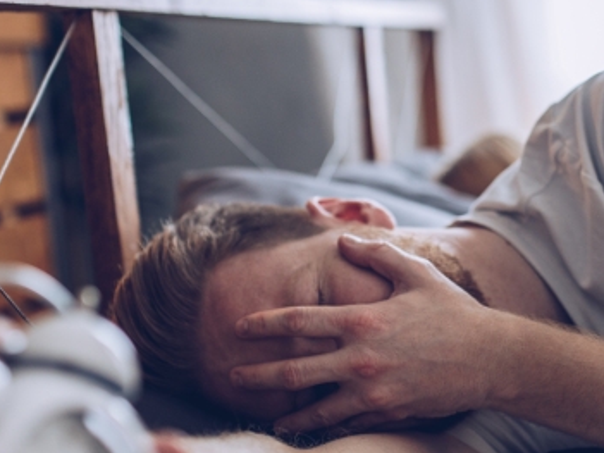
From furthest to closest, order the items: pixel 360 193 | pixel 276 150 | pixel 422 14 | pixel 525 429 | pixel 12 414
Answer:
pixel 276 150 → pixel 422 14 → pixel 360 193 → pixel 525 429 → pixel 12 414

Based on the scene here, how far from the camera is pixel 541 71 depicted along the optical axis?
2.87 m

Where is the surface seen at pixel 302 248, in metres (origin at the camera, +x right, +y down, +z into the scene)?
(0.00, 0.02, 1.02)

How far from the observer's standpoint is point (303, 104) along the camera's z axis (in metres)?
3.24

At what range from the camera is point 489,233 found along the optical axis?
3.81ft

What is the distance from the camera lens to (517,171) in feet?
3.99

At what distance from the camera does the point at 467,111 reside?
2.95m

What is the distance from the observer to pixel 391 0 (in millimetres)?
2750

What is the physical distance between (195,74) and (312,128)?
373 mm

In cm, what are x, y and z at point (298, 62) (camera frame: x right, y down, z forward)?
(0, -46, 323)

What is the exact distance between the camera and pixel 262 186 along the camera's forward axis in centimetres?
151

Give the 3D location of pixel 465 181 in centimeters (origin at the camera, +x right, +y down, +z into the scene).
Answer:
(27, -7, 184)

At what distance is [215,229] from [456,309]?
25 cm

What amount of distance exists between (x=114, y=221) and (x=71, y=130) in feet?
6.19

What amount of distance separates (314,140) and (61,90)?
0.69m

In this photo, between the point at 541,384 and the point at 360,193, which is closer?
the point at 541,384

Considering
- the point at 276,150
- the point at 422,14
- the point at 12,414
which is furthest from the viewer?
the point at 276,150

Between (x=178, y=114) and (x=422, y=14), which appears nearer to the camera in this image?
(x=422, y=14)

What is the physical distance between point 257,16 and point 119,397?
1.15 meters

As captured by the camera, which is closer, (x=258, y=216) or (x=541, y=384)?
(x=541, y=384)

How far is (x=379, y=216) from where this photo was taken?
1180mm

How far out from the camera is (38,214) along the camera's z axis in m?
2.78

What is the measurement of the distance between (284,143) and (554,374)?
95.1 inches
